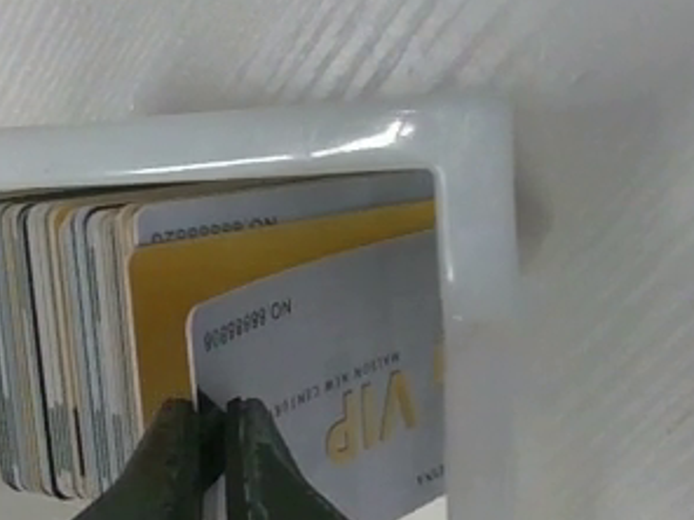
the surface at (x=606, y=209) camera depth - 8.4 inches
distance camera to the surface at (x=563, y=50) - 8.3 inches
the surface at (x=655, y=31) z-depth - 8.1 inches
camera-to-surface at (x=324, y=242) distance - 6.8 inches
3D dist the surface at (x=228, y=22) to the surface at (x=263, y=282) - 3.7 inches
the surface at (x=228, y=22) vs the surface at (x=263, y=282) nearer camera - the surface at (x=263, y=282)
